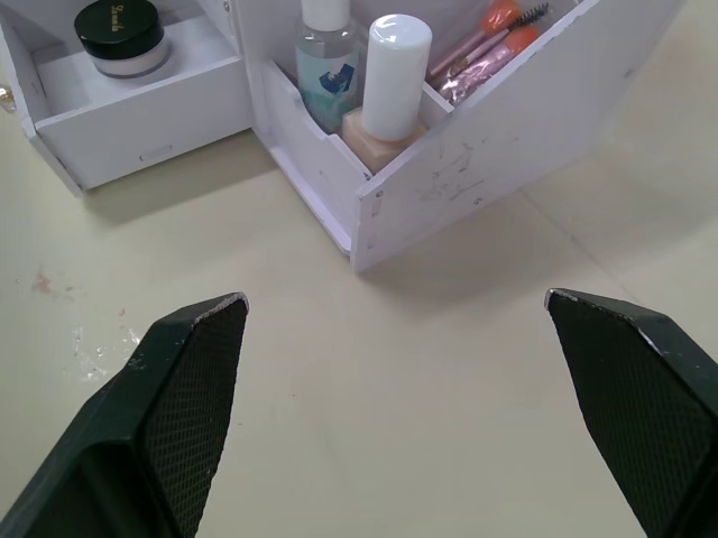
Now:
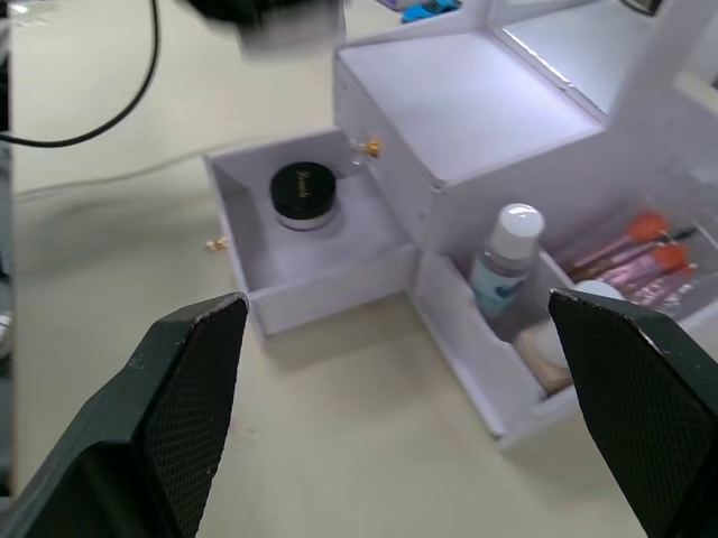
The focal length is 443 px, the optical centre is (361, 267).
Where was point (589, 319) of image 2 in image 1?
on the gripper
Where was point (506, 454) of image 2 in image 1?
[362, 276]
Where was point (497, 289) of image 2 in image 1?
[323, 80]
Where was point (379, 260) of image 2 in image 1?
[194, 75]
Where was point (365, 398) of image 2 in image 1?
[204, 240]
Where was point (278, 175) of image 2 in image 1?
[85, 10]
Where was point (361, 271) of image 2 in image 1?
[176, 91]
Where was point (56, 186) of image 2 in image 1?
out of view
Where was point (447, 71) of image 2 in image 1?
out of view
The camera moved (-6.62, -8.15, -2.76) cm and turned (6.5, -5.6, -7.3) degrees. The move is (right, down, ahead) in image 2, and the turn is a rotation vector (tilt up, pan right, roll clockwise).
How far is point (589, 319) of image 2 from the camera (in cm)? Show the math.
Same point in image 1: it moves with the camera, so can't triangulate
Depth ≈ 8.8 cm
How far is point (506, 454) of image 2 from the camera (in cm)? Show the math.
Same point in image 1: (362, 276)
Lens distortion: small
Corrected for the turn = (362, 276) rotated by (-6.5, 5.6, 7.3) degrees = (401, 330)
Disparity in y = 330 - 454 = -124 px
Pixels from centre = 330 - 267 = 63 px
Depth = (focal length · move down - pixels from centre · move ahead) / disparity = (443 · (-8.15) - 63 · (-2.76)) / (-124) = (-3610.45 - (-173.88)) / (-124) = -3436.57 / (-124) = 27.7 cm
